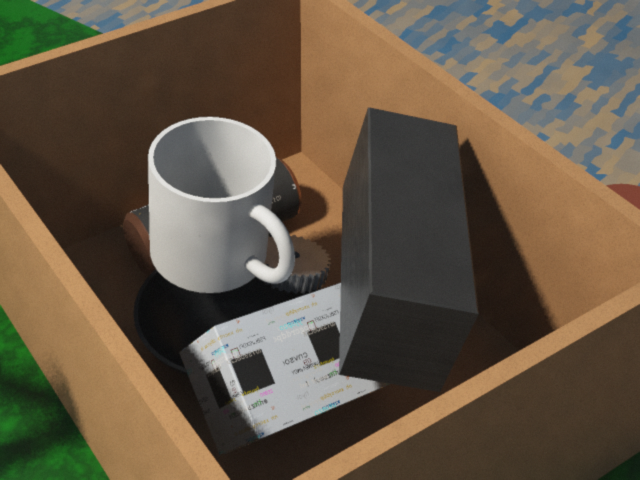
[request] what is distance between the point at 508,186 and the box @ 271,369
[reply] 0.200 metres.
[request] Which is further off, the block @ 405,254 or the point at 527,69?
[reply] The point at 527,69.
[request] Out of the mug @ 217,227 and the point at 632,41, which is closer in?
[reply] The mug @ 217,227.
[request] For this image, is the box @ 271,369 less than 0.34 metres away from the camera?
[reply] No.
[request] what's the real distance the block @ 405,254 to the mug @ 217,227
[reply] 0.134 metres.
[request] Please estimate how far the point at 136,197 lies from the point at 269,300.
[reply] 0.150 metres.
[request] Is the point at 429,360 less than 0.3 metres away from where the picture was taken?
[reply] No.
